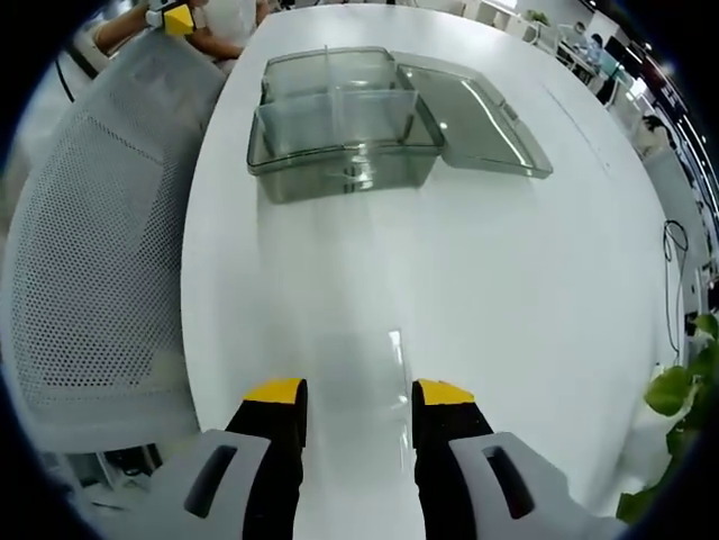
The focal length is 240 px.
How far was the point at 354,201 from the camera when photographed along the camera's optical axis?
0.517 ft

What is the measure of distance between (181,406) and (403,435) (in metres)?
0.15

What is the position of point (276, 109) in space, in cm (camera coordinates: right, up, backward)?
(-5.4, 10.8, -12.1)

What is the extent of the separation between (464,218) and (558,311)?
11.2 centimetres

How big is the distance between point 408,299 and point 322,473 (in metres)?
0.13

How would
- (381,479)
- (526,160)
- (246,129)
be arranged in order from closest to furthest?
(381,479) < (526,160) < (246,129)

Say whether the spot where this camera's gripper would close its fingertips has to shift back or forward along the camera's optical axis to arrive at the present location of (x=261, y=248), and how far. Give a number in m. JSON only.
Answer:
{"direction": "forward", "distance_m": 0.022}

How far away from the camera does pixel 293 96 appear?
18.9 cm

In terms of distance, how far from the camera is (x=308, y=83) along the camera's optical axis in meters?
0.18

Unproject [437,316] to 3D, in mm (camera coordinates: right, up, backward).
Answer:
(48, -26, -139)

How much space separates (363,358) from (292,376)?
0.04 m

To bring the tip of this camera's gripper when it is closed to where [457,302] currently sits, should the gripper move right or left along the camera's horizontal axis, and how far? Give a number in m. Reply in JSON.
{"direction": "right", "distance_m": 0.058}

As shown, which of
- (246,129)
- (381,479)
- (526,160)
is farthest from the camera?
(246,129)

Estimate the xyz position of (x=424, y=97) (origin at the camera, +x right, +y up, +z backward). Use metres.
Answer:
(0.054, 0.149, -0.153)

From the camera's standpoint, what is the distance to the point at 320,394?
0.13m

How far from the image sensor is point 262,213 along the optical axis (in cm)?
15.4

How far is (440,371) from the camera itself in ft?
0.43

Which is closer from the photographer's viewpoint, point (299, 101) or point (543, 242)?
point (299, 101)

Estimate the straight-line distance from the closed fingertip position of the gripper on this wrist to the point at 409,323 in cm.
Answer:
4.3

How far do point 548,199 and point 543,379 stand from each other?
16.4 cm

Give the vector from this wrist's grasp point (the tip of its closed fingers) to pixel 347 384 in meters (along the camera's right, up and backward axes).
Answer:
(-0.011, -0.002, -0.003)

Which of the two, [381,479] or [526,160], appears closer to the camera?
[381,479]

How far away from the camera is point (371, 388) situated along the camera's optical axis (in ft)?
0.42

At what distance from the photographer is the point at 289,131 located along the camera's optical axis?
0.474 feet

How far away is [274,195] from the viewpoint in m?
0.14

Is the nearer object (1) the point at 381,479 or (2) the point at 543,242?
(1) the point at 381,479

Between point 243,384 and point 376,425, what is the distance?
0.284ft
